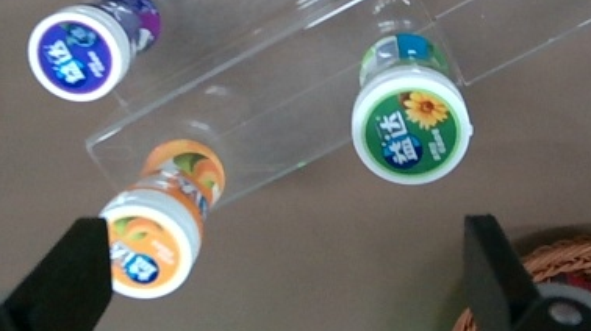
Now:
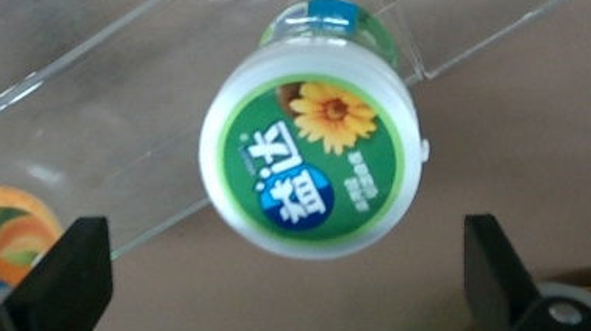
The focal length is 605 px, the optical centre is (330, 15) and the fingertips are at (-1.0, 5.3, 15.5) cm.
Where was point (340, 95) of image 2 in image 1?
[430, 99]
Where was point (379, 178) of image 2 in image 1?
[447, 143]
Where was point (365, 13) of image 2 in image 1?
[431, 44]
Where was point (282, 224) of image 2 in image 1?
[393, 164]
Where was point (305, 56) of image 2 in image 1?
[413, 78]
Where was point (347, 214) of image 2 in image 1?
[428, 161]
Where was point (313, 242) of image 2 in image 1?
[409, 175]
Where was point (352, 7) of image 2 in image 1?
[424, 40]
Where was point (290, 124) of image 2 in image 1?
[402, 112]
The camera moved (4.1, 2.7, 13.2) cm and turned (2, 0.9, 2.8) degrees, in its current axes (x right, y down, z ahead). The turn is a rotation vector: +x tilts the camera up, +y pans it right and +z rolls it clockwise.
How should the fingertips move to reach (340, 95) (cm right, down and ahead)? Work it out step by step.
In image 1: (430, 99)
Lens distortion: small
Without the rotation = (430, 99) rotated by (-2, -0.9, -2.8) degrees = (425, 116)
Disparity in x = 425 - 340 = 85 px
Pixels from centre = 425 - 330 = 95 px
Depth = (focal length · move right - pixels from centre · move ahead) / disparity = (605 · 4.1 - 95 · 13.2) / 85 = (2480.5 - 1254) / 85 = 1226.5 / 85 = 14.4 cm
Right of the camera = (x - centre x) · depth / focal length = (340 - 330) · 14.4 / 605 = 0.2 cm
Down from the camera = (y - centre y) · depth / focal length = (95 - 15) · 14.4 / 605 = 1.9 cm
From the fingertips = (right, down, depth) - fingertips = (0.2, 1.9, 14.4) - (-1.0, 5.3, 15.5) = (1.2, -3.4, -1.1) cm
If I closed now, would that point be between the fingertips? no
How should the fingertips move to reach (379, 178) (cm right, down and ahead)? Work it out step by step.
In image 1: (447, 143)
Lens distortion: small
Without the rotation = (447, 143) rotated by (-2, -0.9, -2.8) degrees = (445, 159)
Disparity in x = 445 - 379 = 66 px
Pixels from centre = 445 - 330 = 115 px
Depth = (focal length · move right - pixels from centre · move ahead) / disparity = (605 · 4.1 - 115 · 13.2) / 66 = (2480.5 - 1518) / 66 = 962.5 / 66 = 14.6 cm
Right of the camera = (x - centre x) · depth / focal length = (379 - 330) · 14.6 / 605 = 1.2 cm
Down from the camera = (y - centre y) · depth / focal length = (178 - 15) · 14.6 / 605 = 3.9 cm
From the fingertips = (right, down, depth) - fingertips = (1.2, 3.9, 14.6) - (-1.0, 5.3, 15.5) = (2.2, -1.4, -0.9) cm
If I closed now, would that point be between the fingertips? maybe
